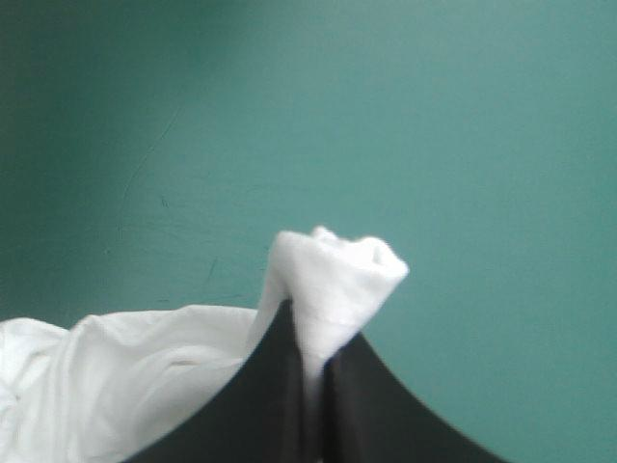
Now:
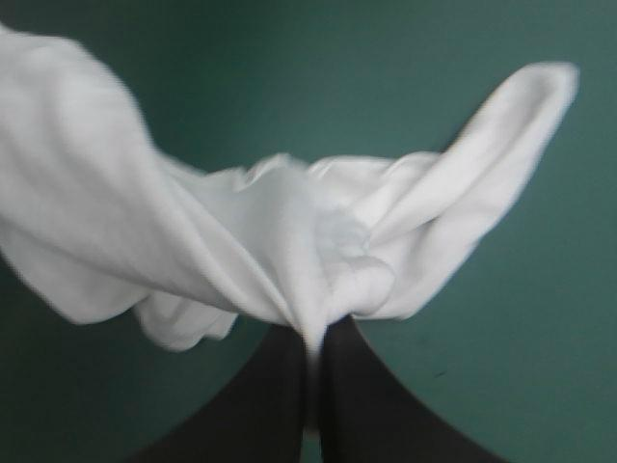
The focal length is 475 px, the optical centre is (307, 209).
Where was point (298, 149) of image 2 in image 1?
[51, 312]
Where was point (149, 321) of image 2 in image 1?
out of view
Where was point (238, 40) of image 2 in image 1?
out of view
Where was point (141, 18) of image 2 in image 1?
out of view
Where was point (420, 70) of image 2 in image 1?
[179, 192]
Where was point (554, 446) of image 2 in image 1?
out of view
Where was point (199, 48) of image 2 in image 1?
out of view
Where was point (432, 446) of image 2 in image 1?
on the gripper
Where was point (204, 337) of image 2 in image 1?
out of view
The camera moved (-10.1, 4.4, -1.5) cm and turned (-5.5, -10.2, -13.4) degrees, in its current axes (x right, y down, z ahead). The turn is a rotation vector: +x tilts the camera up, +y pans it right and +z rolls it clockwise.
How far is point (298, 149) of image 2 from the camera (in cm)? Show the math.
Same point in image 1: (51, 312)
Lens distortion: small
Corrected for the turn = (51, 312) rotated by (5.5, 10.2, 13.4) degrees = (143, 212)
Disparity in x = 143 - 298 = -155 px
Pixels from centre = 143 - 307 = -164 px
Depth = (focal length * move right - pixels from centre * move ahead) / disparity = (475 * (-10.1) - (-164) * (-1.5)) / (-155) = (-4797.5 - 246) / (-155) = -5043.5 / (-155) = 32.5 cm
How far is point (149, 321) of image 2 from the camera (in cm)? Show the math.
Same point in image 1: out of view, so can't triangulate
Depth ~ 30.3 cm
